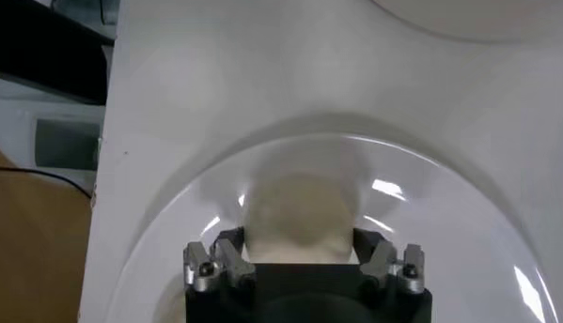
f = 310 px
[request] the depth at the spot at (383, 228) (centimeters)? Just the number.
[reply] 23.4
[request] How far is the spot at (70, 105) from me, looking through this camera (centimeters)? Just the number.
[reply] 78.2
[request] Where along the depth axis is the spot at (6, 181), counting from the camera (centimeters)? Just the number.
[reply] 105.0
